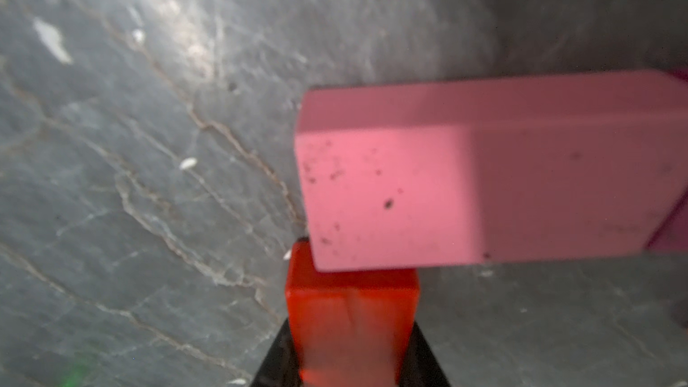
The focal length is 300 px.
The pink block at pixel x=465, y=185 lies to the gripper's right.
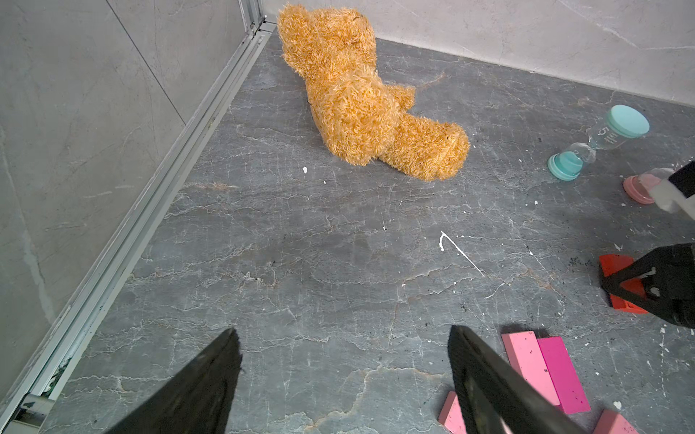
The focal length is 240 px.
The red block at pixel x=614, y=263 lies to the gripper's right.
